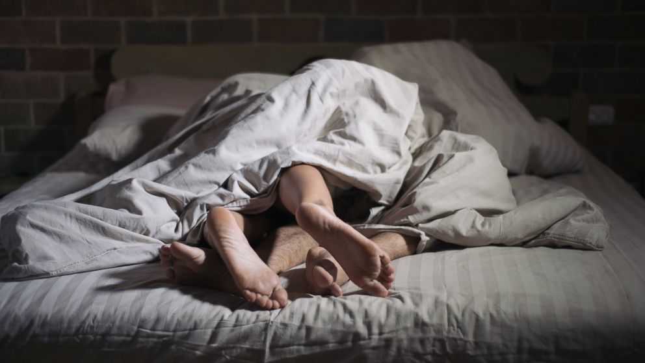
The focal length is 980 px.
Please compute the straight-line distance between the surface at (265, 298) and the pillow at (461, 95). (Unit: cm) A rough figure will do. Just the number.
113
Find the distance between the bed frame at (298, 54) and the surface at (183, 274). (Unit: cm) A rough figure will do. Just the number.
163
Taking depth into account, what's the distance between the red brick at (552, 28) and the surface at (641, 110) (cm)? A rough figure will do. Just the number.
43
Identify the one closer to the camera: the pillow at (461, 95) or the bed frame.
pillow
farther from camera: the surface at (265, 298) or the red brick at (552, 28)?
red brick at (552, 28)
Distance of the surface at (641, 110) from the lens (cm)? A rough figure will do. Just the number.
348
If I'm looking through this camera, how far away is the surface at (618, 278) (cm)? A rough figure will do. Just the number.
195
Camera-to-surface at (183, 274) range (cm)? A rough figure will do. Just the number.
196
